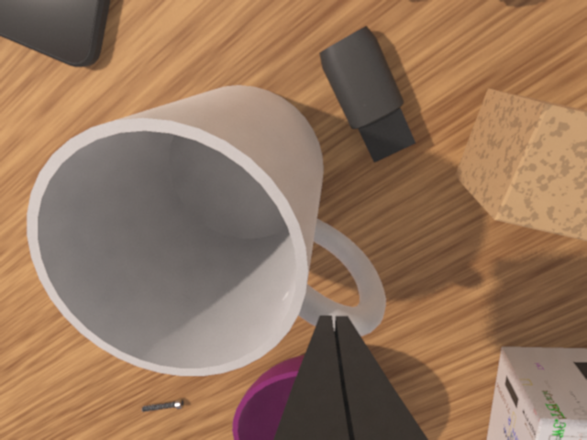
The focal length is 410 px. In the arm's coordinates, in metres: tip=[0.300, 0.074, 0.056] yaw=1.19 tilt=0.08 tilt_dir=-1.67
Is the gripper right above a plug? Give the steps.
Plug: pixel (368, 93)
Going straight down, the gripper lands at: (336, 202)
Error right in the image ≈ 0.009 m
Error up in the image ≈ 0.055 m
Image right, in the arm's axes = (cos(yaw), sin(yaw)) = (cos(1.19), sin(1.19)) = (0.372, 0.928)
Image up, in the arm's axes = (-sin(yaw), cos(yaw)) = (-0.928, 0.372)
Move = error right × image right + error up × image up = 0.009 × (0.372, 0.928) + 0.055 × (-0.928, 0.372) = (-0.048, 0.029) m
Target = tip + move = (0.300, 0.074) + (-0.048, 0.029) = (0.252, 0.103) m
Length of the move = √((-0.048)² + 0.029²) = 0.056 m
Lined up (within 0.02 m)? 0.056 ≥ 0.02, so no
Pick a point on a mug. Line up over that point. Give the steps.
Mug: pixel (192, 233)
Going straight down, the gripper lands at: (336, 202)
Error right in the image ≈ -0.070 m
Error up in the image ≈ -0.013 m
Image right, in the arm's axes = (cos(yaw), sin(yaw)) = (cos(1.19), sin(1.19)) = (0.372, 0.928)
Image up, in the arm's axes = (-sin(yaw), cos(yaw)) = (-0.928, 0.372)
Move = error right × image right + error up × image up = -0.070 × (0.372, 0.928) + (-0.013) × (-0.928, 0.372) = (-0.014, -0.070) m
Target = tip + move = (0.300, 0.074) + (-0.014, -0.070) = (0.286, 0.004) m
Length of the move = √((-0.014)² + (-0.070)²) = 0.071 m
Lined up to begin with (within 0.02 m)? 0.071 ≥ 0.02, so no
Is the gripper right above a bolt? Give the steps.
Bolt: pixel (164, 405)
Going straight down, the gripper lands at: (336, 202)
Error right in the image ≈ -0.105 m
Error up in the image ≈ -0.145 m
Image right, in the arm's axes = (cos(yaw), sin(yaw)) = (cos(1.19), sin(1.19)) = (0.372, 0.928)
Image up, in the arm's axes = (-sin(yaw), cos(yaw)) = (-0.928, 0.372)
Move = error right × image right + error up × image up = -0.105 × (0.372, 0.928) + (-0.145) × (-0.928, 0.372) = (0.095, -0.151) m
Target = tip + move = (0.300, 0.074) + (0.095, -0.151) = (0.395, -0.077) m
Length of the move = √(0.095² + (-0.151)²) = 0.178 m
Lined up (within 0.02 m)? 0.178 ≥ 0.02, so no
